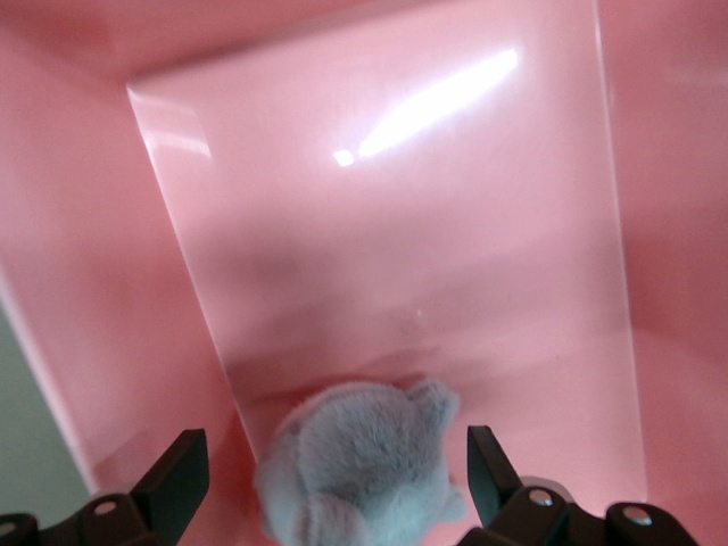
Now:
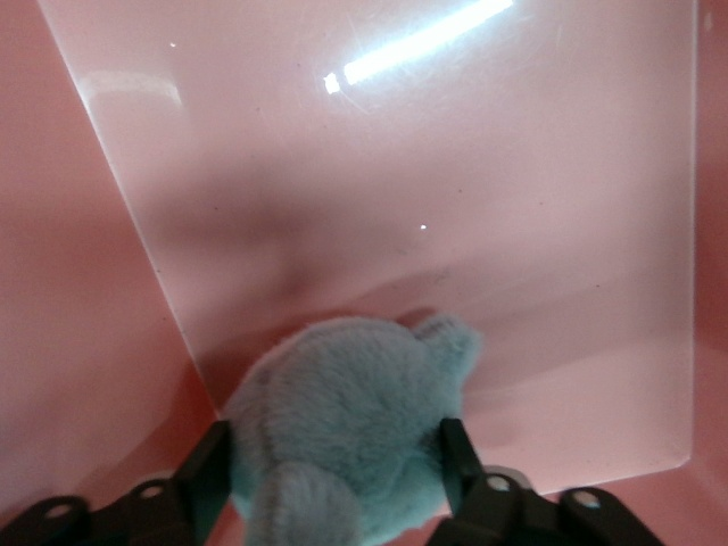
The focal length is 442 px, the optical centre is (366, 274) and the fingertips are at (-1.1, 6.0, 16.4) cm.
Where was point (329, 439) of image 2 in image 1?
[345, 477]
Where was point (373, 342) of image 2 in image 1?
[376, 404]
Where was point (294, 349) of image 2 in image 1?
[317, 408]
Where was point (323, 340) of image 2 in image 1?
[340, 402]
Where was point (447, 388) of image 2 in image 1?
[431, 437]
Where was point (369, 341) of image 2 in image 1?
[373, 403]
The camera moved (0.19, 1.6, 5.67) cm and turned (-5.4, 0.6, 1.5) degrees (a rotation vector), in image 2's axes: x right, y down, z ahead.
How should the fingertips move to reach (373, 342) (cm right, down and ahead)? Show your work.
In image 1: (376, 404)
Lens distortion: small, but there's too little parallax to triangulate reliably
Depth ≈ 14.5 cm
Right of the camera = (x - centre x) · depth / focal length = (373 - 366) · 14.5 / 442 = 0.2 cm
Down from the camera = (y - centre y) · depth / focal length = (342 - 274) · 14.5 / 442 = 2.2 cm
From the fingertips = (right, down, depth) - fingertips = (0.2, 2.2, 14.5) - (-1.1, 6.0, 16.4) = (1.3, -3.8, -1.9) cm
Is that point where the fingertips would close? no
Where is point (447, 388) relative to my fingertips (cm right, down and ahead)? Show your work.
In image 1: (431, 437)
Lens distortion: small
With the camera's turn undone = (431, 437) rotated by (5.4, -0.6, -1.5) degrees = (428, 389)
Parallax in x = 428 - 447 = -19 px
Pixels from centre = 428 - 366 = 62 px
Depth = (focal length · move right - pixels from centre · move ahead) / parallax = (442 · 0.19 - 62 · 5.67) / (-19) = (83.98 - 351.54) / (-19) = -267.56 / (-19) = 14.1 cm
Right of the camera = (x - centre x) · depth / focal length = (447 - 366) · 14.1 / 442 = 2.6 cm
Down from the camera = (y - centre y) · depth / focal length = (388 - 274) · 14.1 / 442 = 3.6 cm
From the fingertips = (right, down, depth) - fingertips = (2.6, 3.6, 14.1) - (-1.1, 6.0, 16.4) = (3.7, -2.4, -2.3) cm
Is that point where the fingertips would close? no
